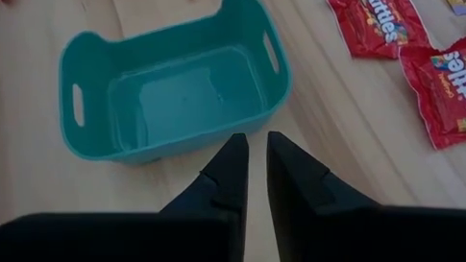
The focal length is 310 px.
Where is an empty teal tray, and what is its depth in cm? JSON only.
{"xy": [173, 85], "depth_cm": 27.1}
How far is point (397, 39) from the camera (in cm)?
26.2
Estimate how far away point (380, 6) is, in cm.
27.0
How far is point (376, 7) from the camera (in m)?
0.27
